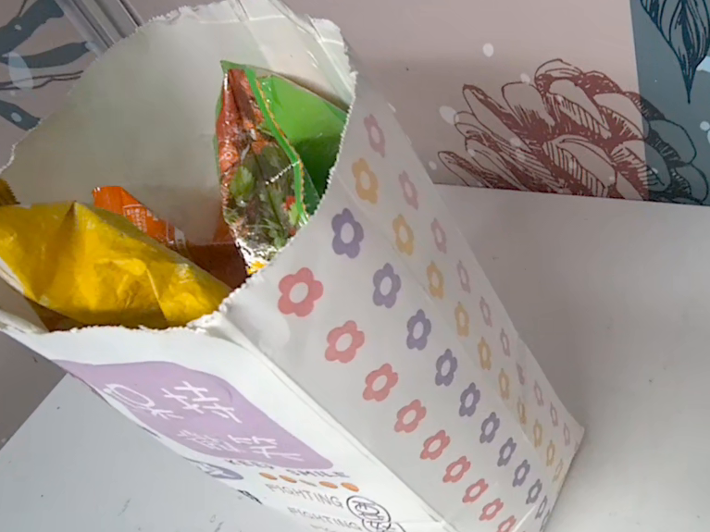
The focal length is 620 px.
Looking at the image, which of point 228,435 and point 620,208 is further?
point 620,208

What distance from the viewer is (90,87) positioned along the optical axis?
1.206 feet

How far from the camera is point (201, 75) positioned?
38.2cm

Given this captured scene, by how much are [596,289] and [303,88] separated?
26.9 cm

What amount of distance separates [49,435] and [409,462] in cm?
49.2

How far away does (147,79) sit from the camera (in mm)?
378

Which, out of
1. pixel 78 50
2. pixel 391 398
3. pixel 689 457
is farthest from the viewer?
pixel 78 50

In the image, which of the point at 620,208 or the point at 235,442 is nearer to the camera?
the point at 235,442

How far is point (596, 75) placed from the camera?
19.31 inches

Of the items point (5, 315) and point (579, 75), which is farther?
point (579, 75)

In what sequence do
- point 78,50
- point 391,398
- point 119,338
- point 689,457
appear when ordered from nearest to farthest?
point 119,338
point 391,398
point 689,457
point 78,50

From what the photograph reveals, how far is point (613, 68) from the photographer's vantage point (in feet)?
1.565

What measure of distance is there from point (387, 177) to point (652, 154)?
351 millimetres

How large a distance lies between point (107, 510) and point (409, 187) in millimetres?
427

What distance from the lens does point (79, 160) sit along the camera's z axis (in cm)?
35.6

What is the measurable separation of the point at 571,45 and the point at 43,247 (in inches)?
15.05

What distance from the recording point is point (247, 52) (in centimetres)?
36.8

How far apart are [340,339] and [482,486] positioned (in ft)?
0.418

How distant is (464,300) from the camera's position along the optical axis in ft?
0.940

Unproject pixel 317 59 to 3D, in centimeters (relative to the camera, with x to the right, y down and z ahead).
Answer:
(-1.2, -8.9, 32.3)

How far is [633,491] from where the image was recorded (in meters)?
0.352

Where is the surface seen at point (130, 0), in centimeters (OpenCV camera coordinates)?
(-21.0, -24.6, 76.5)

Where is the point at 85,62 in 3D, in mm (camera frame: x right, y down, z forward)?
(-261, -190, 785)
